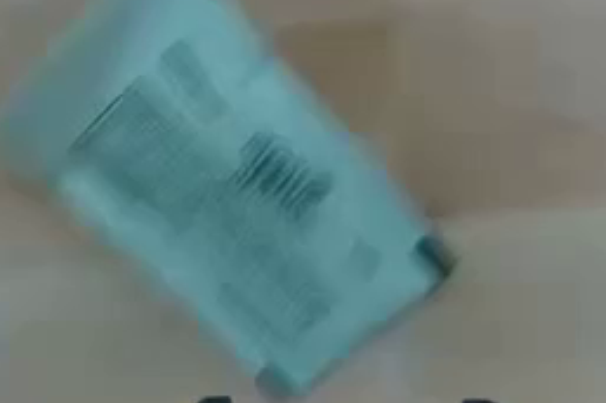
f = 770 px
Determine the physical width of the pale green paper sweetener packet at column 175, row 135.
About 3.5 centimeters
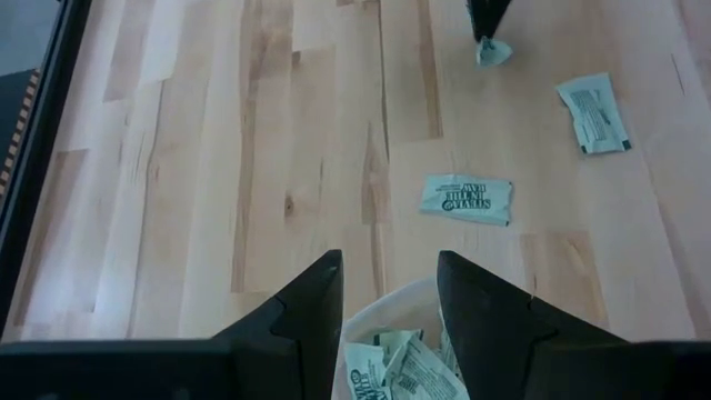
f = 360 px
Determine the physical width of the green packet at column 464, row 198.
About 3.1 centimeters
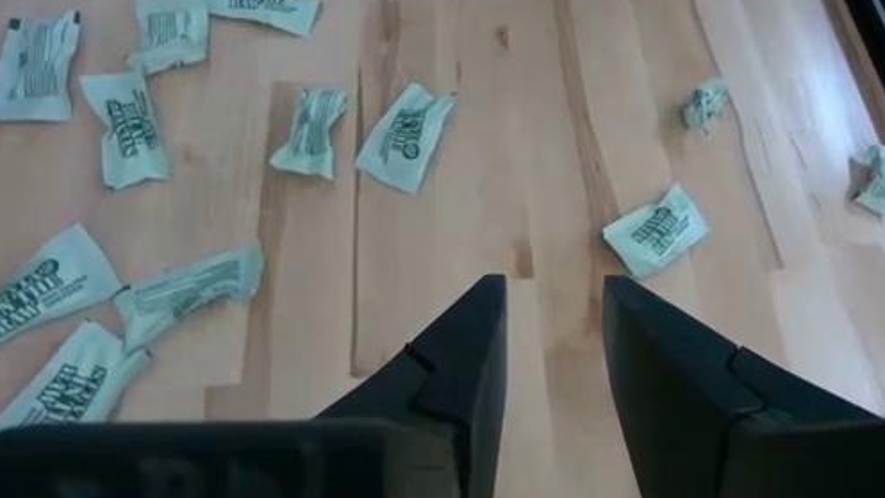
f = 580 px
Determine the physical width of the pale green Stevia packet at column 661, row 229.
About 3.2 centimeters
